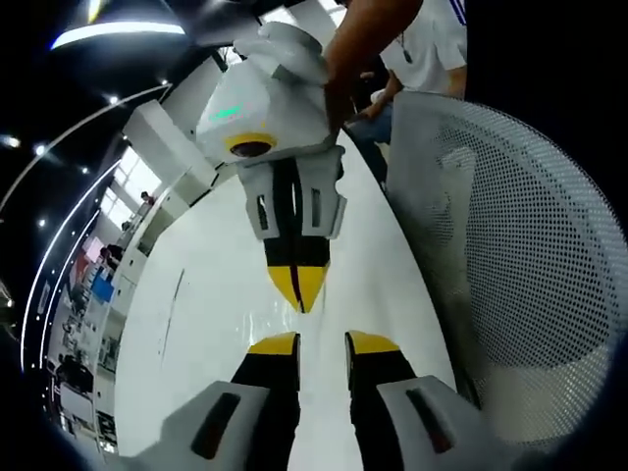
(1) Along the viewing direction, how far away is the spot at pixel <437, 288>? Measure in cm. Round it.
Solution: 23 cm
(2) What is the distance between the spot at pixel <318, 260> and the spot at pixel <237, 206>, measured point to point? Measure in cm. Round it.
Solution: 52 cm
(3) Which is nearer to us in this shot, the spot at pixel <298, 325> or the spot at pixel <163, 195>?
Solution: the spot at pixel <298, 325>
